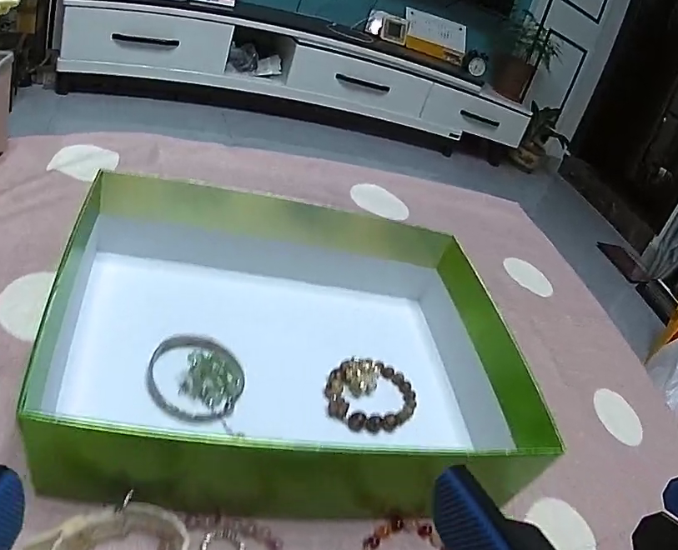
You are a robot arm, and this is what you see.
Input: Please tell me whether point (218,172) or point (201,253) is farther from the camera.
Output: point (218,172)
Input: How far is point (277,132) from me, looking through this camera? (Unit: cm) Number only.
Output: 183.5
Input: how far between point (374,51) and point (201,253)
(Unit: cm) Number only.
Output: 174.0
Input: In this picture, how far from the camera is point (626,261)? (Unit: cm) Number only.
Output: 217.3
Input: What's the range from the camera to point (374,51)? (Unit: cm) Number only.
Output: 186.6
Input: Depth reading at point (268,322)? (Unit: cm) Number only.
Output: 36.1
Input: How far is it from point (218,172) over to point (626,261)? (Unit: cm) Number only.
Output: 224.9
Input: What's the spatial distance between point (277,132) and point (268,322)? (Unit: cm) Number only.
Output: 158.5
